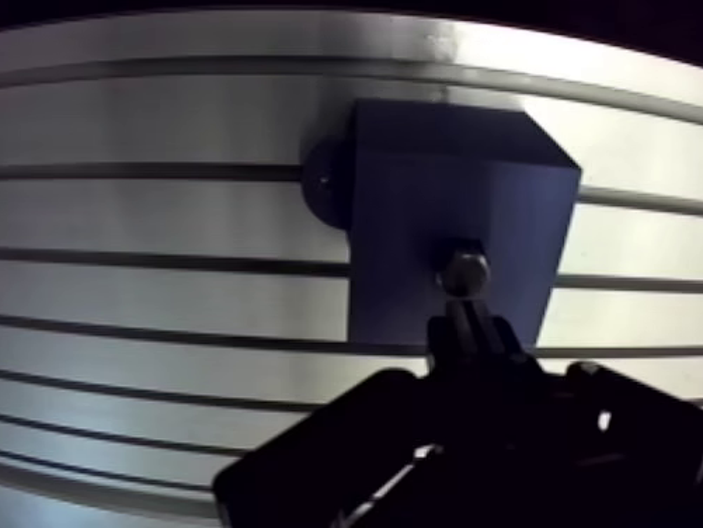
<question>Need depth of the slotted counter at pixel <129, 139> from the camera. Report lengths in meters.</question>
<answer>0.23 meters</answer>
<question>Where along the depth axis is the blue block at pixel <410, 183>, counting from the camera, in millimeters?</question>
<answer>167 millimeters</answer>
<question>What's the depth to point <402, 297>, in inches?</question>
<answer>7 inches</answer>
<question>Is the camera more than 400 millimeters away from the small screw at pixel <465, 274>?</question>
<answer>no</answer>
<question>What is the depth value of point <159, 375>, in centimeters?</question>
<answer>31 centimeters</answer>
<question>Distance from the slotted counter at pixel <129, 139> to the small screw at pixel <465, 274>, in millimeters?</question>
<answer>163 millimeters</answer>
